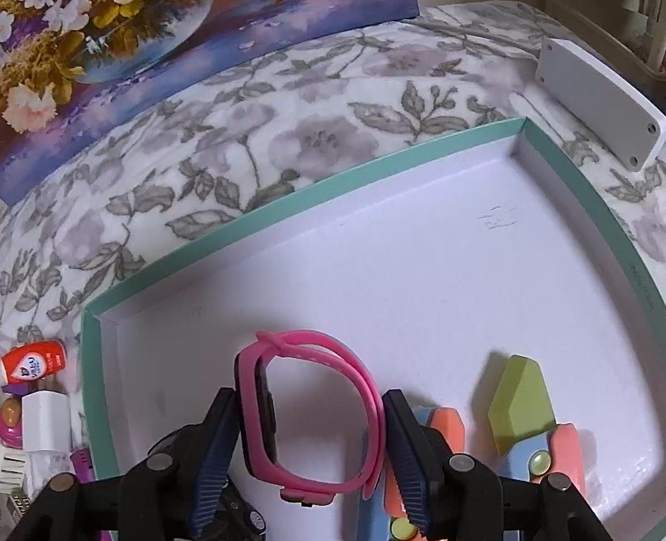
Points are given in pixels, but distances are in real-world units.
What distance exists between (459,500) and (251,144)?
245 millimetres

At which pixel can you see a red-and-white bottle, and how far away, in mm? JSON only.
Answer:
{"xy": [31, 365], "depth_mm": 164}

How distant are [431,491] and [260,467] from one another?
0.177 ft

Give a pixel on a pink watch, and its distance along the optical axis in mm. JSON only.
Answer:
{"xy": [323, 359], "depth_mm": 116}

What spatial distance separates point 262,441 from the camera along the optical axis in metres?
0.095

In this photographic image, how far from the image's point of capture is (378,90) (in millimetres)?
240

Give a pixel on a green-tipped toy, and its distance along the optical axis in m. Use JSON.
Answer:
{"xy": [522, 410], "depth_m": 0.118}

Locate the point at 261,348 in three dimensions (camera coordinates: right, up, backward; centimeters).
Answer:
(-2.4, -2.7, -11.5)

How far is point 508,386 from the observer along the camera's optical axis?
0.126m

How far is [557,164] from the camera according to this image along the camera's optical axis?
0.526 ft

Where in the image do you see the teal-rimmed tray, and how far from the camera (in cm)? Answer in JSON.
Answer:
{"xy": [300, 208], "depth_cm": 17.7}

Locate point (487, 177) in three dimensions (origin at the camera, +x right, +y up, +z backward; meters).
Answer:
(0.093, 0.057, -0.187)

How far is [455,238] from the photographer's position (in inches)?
6.86

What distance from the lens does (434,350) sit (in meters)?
0.152

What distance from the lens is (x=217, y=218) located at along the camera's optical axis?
0.705 feet

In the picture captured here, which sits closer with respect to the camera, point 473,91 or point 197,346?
point 197,346

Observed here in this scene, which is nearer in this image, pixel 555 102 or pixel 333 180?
pixel 333 180

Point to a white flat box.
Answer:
[603, 107]

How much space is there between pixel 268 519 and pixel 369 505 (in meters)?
0.055

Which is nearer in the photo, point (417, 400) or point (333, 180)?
point (417, 400)

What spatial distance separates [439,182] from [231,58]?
0.851 feet

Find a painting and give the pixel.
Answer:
(132, 11)

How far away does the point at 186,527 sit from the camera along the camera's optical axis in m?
0.054
